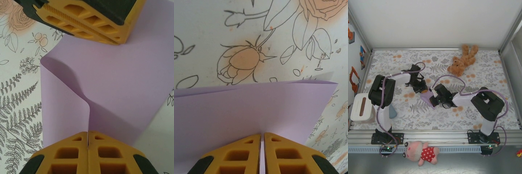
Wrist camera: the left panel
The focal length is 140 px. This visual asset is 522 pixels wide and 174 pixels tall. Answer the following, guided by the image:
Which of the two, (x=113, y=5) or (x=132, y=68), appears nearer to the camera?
(x=113, y=5)

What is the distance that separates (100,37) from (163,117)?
67 mm

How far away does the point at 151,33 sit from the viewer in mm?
105

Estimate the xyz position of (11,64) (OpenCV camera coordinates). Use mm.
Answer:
(-77, -23, 145)

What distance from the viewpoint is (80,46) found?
0.401ft

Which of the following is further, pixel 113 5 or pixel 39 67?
pixel 39 67

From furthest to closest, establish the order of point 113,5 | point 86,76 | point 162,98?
1. point 86,76
2. point 162,98
3. point 113,5

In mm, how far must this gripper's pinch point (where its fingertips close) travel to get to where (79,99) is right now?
31

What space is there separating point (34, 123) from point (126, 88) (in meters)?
0.081

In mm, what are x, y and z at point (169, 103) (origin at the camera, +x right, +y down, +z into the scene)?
(54, 11, 92)

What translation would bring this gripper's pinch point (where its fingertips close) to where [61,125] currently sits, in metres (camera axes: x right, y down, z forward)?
(-0.021, -0.004, 0.018)

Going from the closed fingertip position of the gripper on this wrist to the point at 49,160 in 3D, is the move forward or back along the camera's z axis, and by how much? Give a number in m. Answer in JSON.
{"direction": "back", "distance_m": 0.034}

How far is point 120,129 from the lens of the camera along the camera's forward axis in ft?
0.323

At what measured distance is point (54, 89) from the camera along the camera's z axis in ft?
0.394

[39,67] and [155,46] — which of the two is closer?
[155,46]

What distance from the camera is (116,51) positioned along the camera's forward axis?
0.362 ft

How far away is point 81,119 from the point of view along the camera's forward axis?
0.355 feet

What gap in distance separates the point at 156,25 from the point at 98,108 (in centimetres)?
7.5

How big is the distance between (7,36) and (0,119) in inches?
3.52

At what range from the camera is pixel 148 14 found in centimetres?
10.9

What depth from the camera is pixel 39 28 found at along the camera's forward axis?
0.143 meters

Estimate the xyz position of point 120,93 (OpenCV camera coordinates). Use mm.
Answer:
(24, 5, 103)

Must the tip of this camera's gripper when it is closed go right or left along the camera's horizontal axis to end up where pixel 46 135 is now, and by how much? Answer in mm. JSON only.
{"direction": "left", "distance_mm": 33}

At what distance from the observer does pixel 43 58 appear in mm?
133

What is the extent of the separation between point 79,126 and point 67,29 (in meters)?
0.071

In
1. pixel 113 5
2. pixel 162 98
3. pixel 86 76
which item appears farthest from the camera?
pixel 86 76

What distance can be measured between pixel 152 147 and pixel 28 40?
0.143 metres
